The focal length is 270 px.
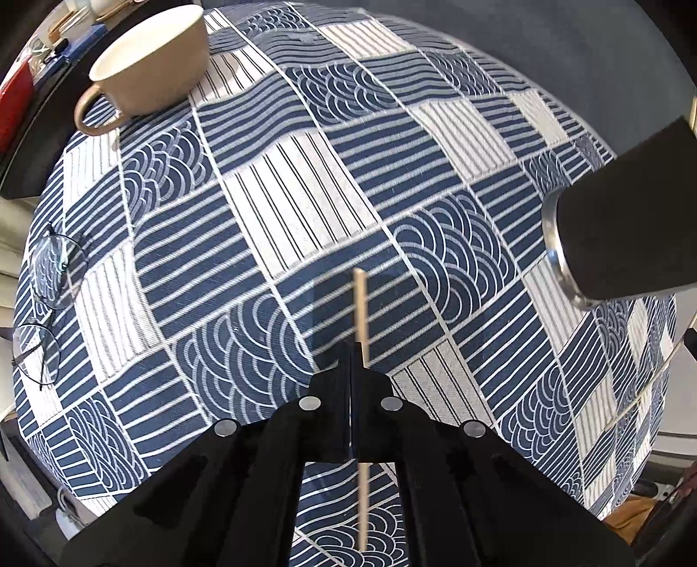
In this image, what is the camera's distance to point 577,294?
0.159 meters

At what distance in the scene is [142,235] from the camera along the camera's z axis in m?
0.131

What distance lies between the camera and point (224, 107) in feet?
0.496

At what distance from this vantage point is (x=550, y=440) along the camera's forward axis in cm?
14.7

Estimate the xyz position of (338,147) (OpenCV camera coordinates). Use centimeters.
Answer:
(-0.6, -8.8, 15.6)

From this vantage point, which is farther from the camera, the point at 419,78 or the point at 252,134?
the point at 419,78

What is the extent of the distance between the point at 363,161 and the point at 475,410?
0.571 ft

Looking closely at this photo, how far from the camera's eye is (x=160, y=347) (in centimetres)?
12.4

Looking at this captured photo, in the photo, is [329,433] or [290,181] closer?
[329,433]

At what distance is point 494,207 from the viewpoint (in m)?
0.166

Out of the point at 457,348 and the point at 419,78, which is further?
the point at 419,78

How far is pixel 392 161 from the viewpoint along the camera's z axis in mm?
160

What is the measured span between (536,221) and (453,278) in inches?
3.92

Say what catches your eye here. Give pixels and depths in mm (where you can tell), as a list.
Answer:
- wooden chopstick (360, 314): 143 mm
- blue-and-white patterned tablecloth (305, 183): 149 mm
- beige mug (148, 66)

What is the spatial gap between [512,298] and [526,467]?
13.5 cm

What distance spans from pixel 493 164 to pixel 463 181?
4.1 cm

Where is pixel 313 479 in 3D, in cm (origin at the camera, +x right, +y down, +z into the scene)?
(-1.9, 11.3, 12.4)

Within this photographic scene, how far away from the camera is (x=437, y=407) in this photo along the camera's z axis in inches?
5.51
